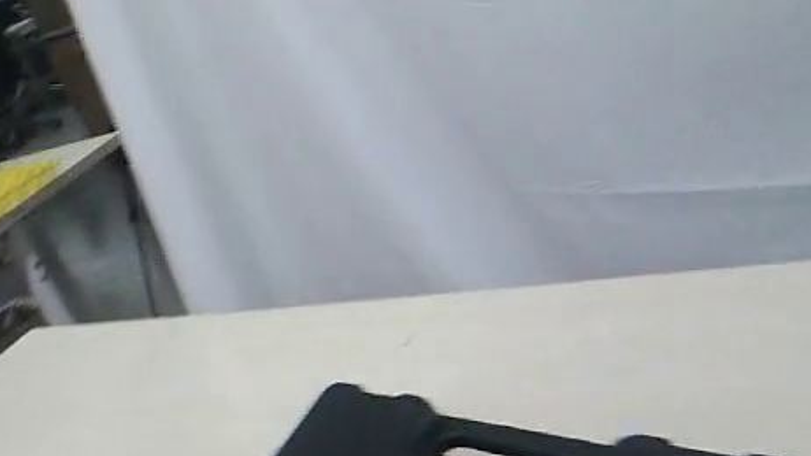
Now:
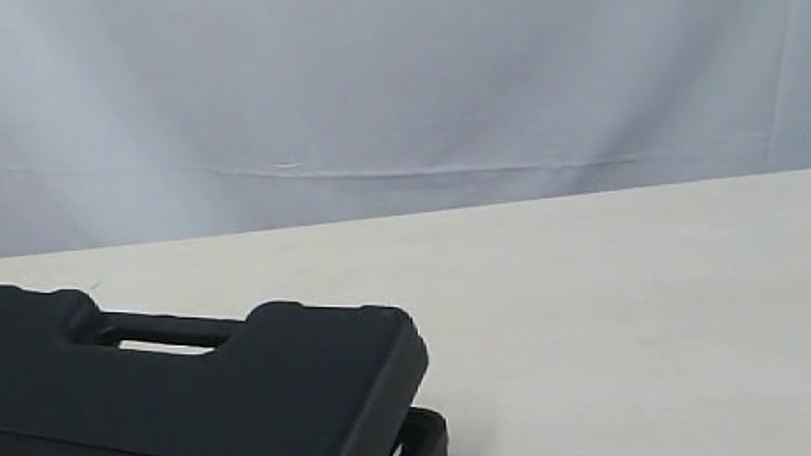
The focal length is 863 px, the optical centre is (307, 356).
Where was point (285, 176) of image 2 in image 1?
[587, 197]
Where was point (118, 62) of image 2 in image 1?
[415, 96]
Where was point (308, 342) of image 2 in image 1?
out of view
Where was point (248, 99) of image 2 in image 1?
[549, 122]
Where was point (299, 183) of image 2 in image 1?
[603, 204]
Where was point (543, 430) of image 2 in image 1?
out of view
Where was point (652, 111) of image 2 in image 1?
out of view
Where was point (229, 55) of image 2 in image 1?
[530, 79]
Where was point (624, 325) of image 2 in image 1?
out of view
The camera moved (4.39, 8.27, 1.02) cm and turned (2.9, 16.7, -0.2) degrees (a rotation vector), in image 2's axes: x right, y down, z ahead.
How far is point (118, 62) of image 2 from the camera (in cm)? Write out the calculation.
In image 1: (415, 96)
Lens distortion: small
Corrected for the turn = (415, 96) rotated by (-2.9, -16.7, 0.2) degrees = (163, 142)
Disparity in y = 142 - 62 = 80 px
Pixels from centre = 142 - 356 = -214 px
Depth = (focal length * move down - pixels from centre * move ahead) / disparity = (863 * 8.27 - (-214) * 1.02) / 80 = (7137.01 - (-218.28)) / 80 = 7355.29 / 80 = 91.9 cm
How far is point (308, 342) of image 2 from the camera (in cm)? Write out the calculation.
In image 1: out of view, so can't triangulate
Estimated depth ~ 37.6 cm
